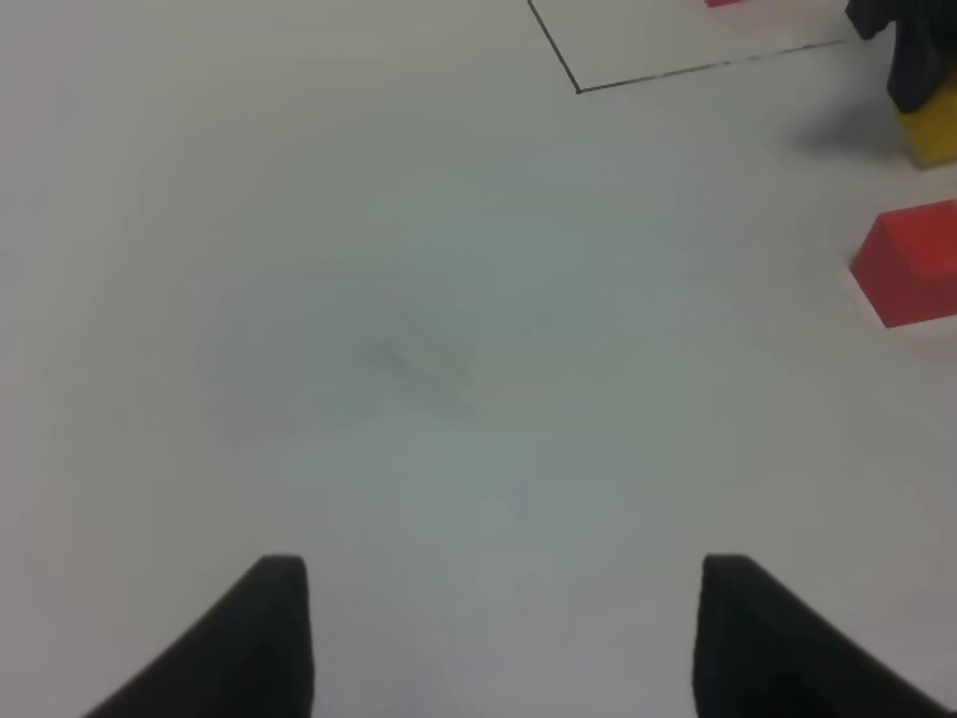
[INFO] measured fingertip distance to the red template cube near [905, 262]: 0.356 meters
